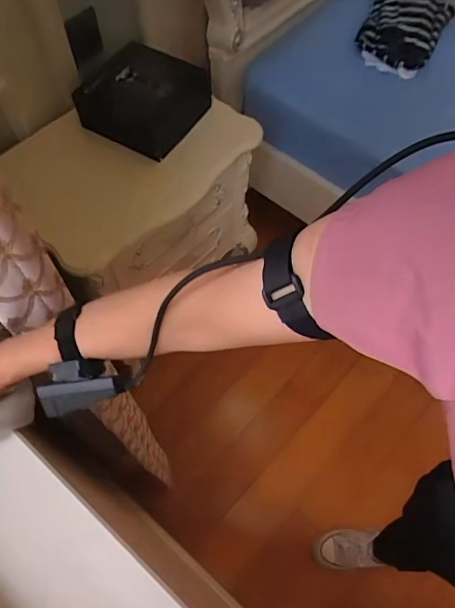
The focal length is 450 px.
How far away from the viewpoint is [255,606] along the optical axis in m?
1.21

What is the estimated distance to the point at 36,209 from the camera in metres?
1.05

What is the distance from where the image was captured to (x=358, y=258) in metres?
0.24

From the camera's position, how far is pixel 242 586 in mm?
1246

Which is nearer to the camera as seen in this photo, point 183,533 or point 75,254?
point 75,254

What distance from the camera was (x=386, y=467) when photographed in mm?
1366

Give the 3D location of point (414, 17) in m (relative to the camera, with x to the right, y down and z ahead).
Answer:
(0.527, -0.788, 1.392)

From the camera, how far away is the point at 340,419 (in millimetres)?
1390

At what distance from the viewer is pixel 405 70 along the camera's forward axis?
1373mm

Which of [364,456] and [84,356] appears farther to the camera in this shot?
[364,456]

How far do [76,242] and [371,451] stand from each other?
1066mm

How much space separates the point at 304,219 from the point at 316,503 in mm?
966

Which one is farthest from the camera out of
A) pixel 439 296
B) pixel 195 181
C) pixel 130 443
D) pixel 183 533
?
pixel 183 533

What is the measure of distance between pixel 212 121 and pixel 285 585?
1.30m

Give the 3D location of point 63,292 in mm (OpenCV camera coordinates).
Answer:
(-192, -10, 529)

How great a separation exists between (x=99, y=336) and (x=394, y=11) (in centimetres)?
145.9

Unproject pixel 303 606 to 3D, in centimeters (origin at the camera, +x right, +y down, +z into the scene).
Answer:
(22.9, 90.6, 121.5)

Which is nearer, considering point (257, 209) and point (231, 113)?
point (231, 113)

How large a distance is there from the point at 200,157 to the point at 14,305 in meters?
0.71

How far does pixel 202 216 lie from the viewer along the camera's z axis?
1178 mm

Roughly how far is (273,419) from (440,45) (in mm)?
1188

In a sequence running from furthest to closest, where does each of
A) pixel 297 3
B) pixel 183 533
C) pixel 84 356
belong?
pixel 297 3 → pixel 183 533 → pixel 84 356

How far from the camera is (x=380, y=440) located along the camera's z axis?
54.09 inches
